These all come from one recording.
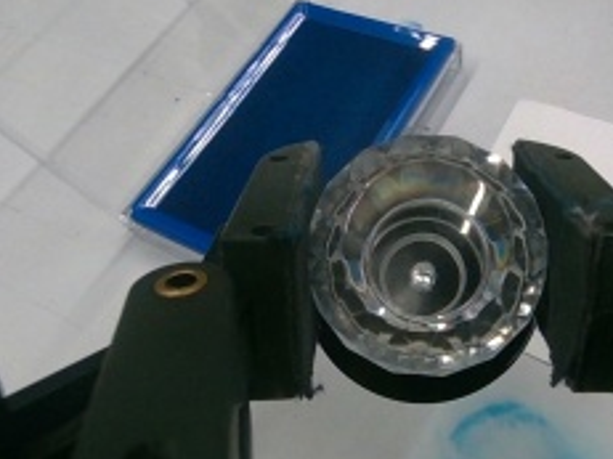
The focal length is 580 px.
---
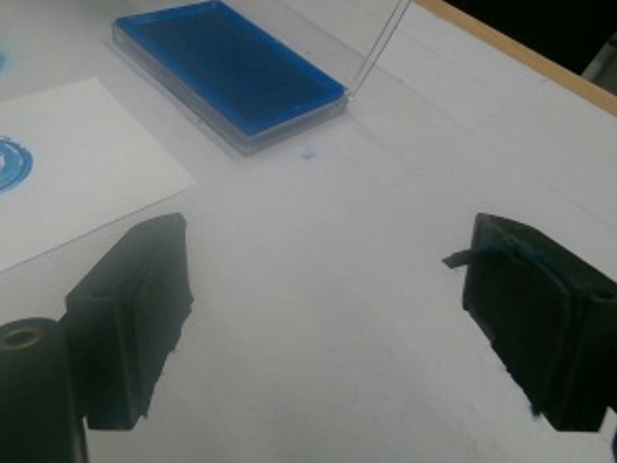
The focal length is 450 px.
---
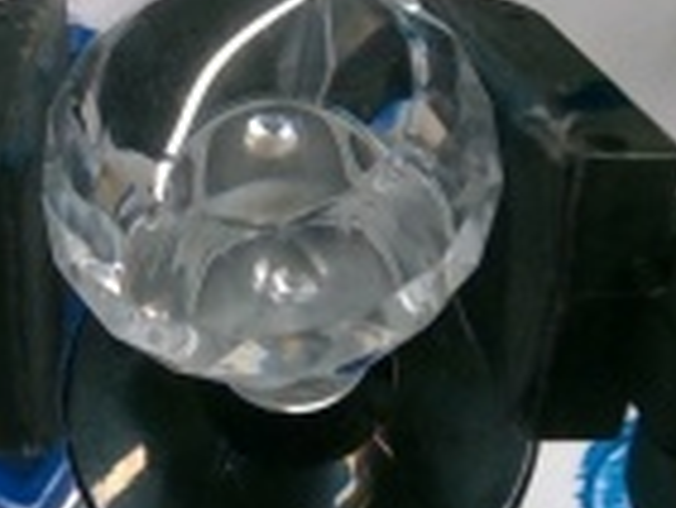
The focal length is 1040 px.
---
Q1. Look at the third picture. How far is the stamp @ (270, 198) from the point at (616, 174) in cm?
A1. The distance separating the stamp @ (270, 198) and the point at (616, 174) is roughly 2.8 cm.

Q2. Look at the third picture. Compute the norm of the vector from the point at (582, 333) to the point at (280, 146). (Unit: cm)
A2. The distance separating the point at (582, 333) and the point at (280, 146) is roughly 3.0 cm.

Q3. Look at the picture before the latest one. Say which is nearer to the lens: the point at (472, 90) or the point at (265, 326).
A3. Of the point at (472, 90) and the point at (265, 326), the camera is closer to the point at (265, 326).

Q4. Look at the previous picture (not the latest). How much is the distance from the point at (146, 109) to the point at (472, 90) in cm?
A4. The segment joining the point at (146, 109) and the point at (472, 90) has a length of 24.7 cm.

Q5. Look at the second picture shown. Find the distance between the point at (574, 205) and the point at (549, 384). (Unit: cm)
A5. Between the point at (574, 205) and the point at (549, 384), the distance is 25.0 cm.

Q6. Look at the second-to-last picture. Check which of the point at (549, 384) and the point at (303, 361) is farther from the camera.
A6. As for the point at (549, 384) and the point at (303, 361), the farther away is the point at (303, 361).

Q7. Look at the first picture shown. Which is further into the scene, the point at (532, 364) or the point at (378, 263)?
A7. Depth comparison of the point at (532, 364) and the point at (378, 263): the farther is the point at (532, 364).

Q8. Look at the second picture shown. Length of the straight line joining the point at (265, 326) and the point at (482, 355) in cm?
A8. The vector from the point at (265, 326) to the point at (482, 355) has a length of 9.6 cm.

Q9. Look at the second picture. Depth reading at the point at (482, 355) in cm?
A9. The distance from the camera to the point at (482, 355) is 20.0 cm.

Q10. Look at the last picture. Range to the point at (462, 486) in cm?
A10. Along the camera's viewing axis, the point at (462, 486) is 10.8 cm out.

